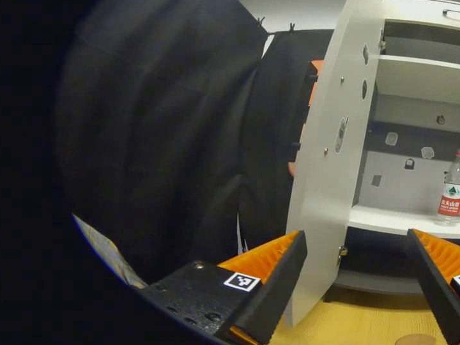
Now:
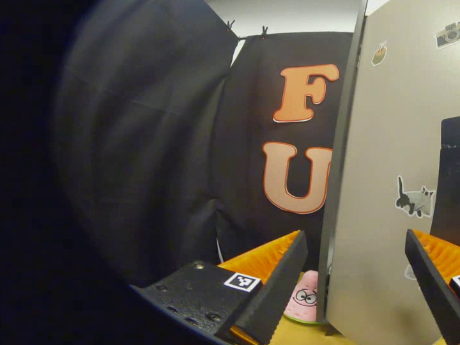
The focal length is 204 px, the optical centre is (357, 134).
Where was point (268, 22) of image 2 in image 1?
[294, 19]
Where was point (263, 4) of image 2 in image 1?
[289, 2]
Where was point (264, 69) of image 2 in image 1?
[292, 61]
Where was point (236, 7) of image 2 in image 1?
[264, 4]
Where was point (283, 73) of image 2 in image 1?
[309, 65]
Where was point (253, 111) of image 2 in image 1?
[282, 99]
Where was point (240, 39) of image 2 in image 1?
[270, 34]
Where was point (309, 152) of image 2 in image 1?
hidden
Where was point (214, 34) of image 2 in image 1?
[245, 28]
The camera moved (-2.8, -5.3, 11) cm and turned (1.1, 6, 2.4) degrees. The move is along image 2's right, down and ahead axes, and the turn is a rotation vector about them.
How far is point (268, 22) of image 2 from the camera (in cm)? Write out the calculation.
Same point in image 1: (294, 19)
Lens distortion: too large to triangulate
Estimated depth ≈ 140.3 cm
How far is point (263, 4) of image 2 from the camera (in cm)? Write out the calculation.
Same point in image 1: (289, 2)
Lens distortion: too large to triangulate
Estimated depth ≈ 145.1 cm
